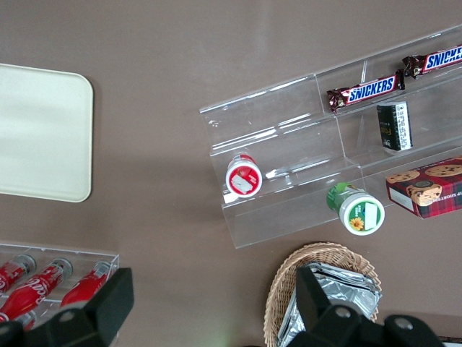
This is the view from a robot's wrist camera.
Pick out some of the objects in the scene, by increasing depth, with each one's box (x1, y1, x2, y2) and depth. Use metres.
1. white green-lidded jar: [327, 182, 385, 236], 0.356 m
2. white red-lidded bottle: [226, 154, 263, 198], 0.392 m
3. small black box: [377, 101, 412, 151], 0.430 m
4. Snickers candy bar: [327, 69, 405, 113], 0.482 m
5. silver foil packet: [276, 262, 382, 347], 0.526 m
6. clear plastic tray: [201, 26, 462, 247], 0.557 m
7. wicker basket: [263, 242, 381, 347], 0.591 m

